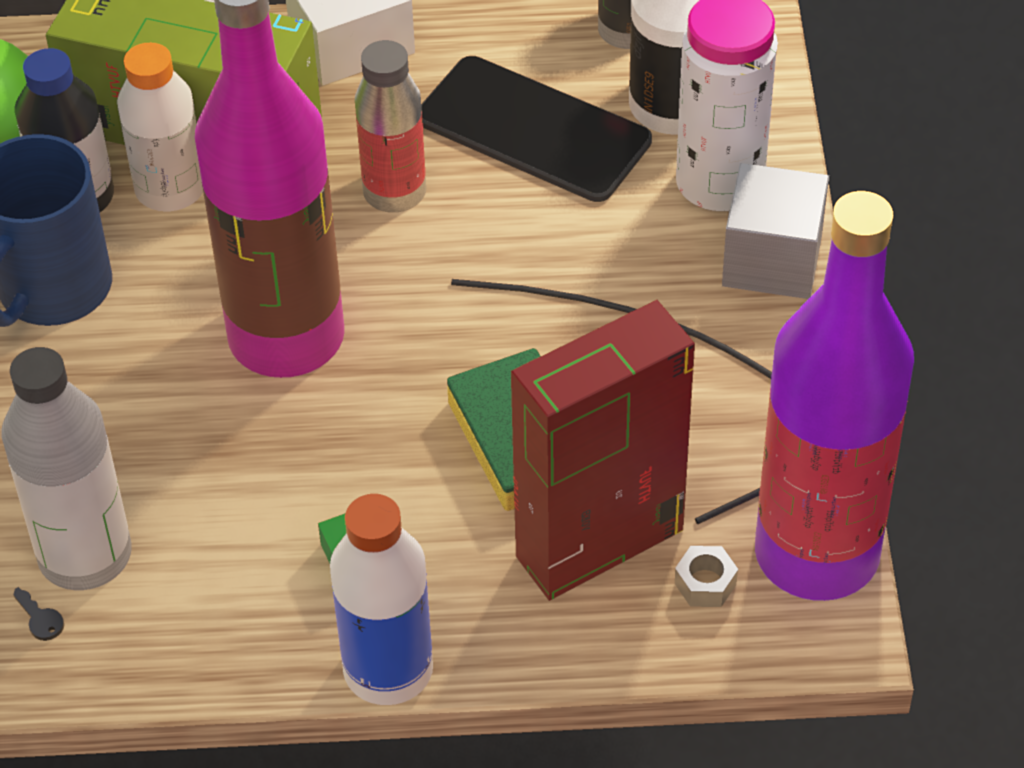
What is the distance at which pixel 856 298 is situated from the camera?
134.2cm

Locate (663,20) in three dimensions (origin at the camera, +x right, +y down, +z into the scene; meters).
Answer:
(0.100, -0.239, 1.687)

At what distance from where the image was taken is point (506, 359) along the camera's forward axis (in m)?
1.610

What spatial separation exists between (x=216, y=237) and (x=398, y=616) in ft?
0.926

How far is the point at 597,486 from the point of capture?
4.808 ft

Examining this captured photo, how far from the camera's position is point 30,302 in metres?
1.649

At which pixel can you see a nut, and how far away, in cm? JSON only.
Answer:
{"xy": [709, 562], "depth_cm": 153.3}

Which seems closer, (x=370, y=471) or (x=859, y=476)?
(x=859, y=476)

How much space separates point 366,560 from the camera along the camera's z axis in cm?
139.0

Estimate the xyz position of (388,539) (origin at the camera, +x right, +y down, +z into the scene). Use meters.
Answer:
(-0.066, 0.083, 1.379)

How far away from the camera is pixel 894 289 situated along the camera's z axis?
2.837 m

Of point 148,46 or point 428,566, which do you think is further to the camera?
point 148,46

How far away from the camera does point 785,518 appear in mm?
1477

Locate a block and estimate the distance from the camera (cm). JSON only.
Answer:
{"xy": [774, 230], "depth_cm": 163.0}

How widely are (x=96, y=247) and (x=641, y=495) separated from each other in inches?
15.78

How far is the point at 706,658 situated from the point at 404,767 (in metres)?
1.018

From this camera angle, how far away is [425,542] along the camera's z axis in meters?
1.556

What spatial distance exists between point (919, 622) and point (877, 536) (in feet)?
3.600

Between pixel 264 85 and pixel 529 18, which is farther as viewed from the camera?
pixel 529 18
